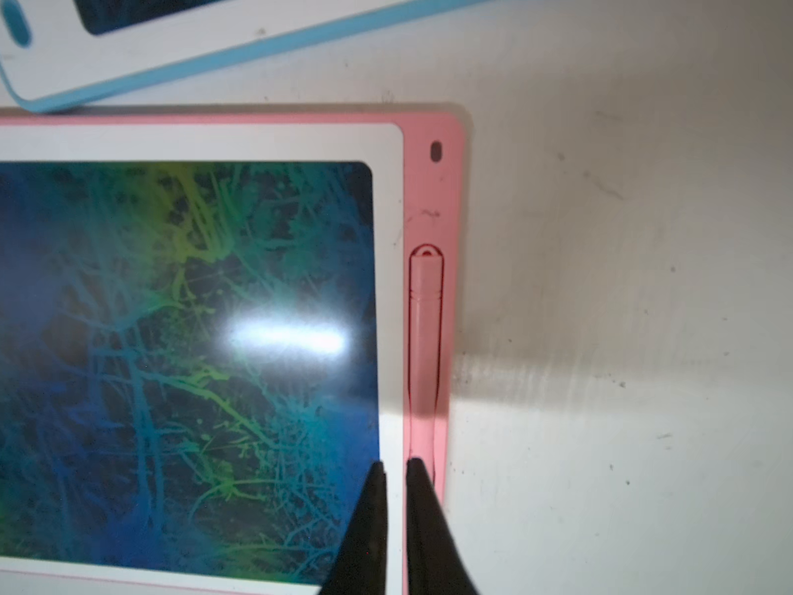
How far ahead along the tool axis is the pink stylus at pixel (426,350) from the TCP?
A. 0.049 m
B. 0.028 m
B.
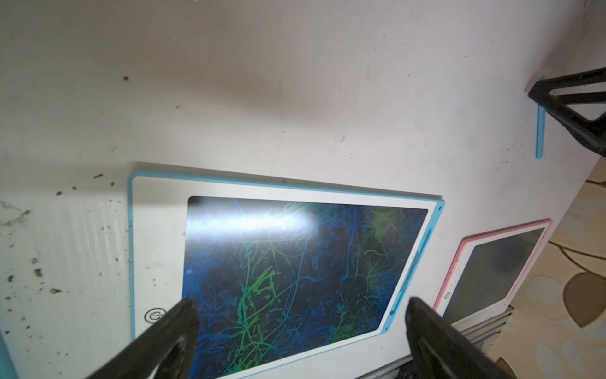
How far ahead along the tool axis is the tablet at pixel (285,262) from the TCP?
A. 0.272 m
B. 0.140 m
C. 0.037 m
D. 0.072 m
D.
